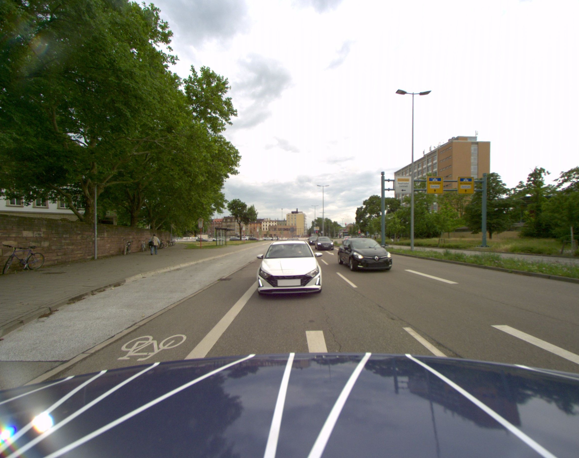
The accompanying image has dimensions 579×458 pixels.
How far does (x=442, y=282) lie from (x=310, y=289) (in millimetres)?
5079

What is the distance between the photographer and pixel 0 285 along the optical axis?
285 inches

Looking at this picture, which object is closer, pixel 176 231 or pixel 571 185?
pixel 571 185

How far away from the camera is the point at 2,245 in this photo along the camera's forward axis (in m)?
8.68

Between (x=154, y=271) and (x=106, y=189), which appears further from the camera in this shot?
(x=106, y=189)

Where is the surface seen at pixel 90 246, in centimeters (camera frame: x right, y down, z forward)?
(-1179, 108, 1349)

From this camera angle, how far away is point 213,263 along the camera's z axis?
48.6 feet

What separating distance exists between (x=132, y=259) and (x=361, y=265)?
1448 cm

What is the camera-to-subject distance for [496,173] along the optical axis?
3516cm

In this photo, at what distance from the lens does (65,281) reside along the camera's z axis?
26.3ft

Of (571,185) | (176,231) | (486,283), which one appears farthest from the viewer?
(176,231)

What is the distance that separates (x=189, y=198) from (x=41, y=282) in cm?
1516

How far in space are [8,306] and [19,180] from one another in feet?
41.5

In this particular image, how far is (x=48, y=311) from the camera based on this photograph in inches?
197

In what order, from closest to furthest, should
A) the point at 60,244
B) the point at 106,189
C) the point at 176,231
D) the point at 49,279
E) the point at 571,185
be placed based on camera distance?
1. the point at 49,279
2. the point at 60,244
3. the point at 106,189
4. the point at 571,185
5. the point at 176,231

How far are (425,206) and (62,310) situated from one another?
194 feet

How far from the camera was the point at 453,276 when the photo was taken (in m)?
8.61

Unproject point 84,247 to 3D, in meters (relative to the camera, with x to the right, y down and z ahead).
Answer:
(-11.64, 1.05, 12.95)

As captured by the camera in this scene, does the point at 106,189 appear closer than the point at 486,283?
No

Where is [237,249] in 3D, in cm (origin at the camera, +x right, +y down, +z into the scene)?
(-597, 244, 2615)

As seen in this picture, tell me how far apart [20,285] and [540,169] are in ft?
178

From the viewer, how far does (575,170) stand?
2647cm

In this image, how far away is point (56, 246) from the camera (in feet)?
36.5
